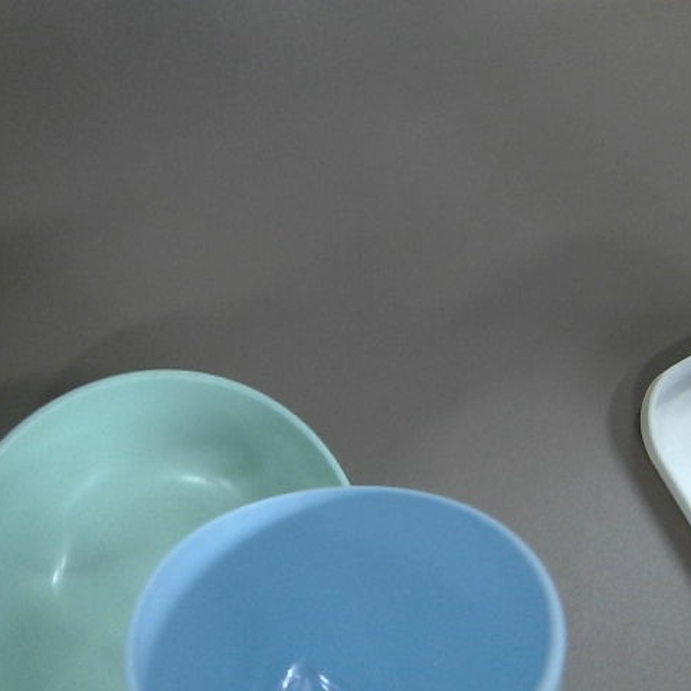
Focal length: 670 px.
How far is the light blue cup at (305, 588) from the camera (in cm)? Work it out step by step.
True size ~ 10.7 cm
Opposite edges: (146, 588), (553, 588)
Size in pixels = 553 - 146 = 407 px
Distance from the camera = focal length * true size / size in pixels = 670 * 10.7 / 407 = 17.6 cm
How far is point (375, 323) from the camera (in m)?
0.320
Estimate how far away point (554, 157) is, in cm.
36.8
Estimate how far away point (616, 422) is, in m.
0.328
